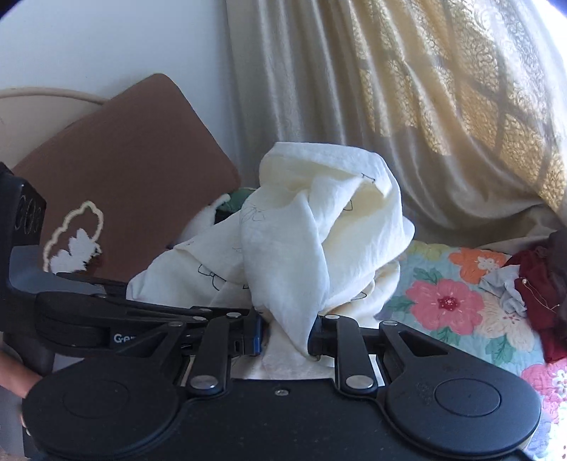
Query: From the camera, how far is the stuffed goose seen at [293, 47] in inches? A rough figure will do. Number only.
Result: not in frame
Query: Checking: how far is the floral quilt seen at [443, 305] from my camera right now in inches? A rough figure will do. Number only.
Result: 16
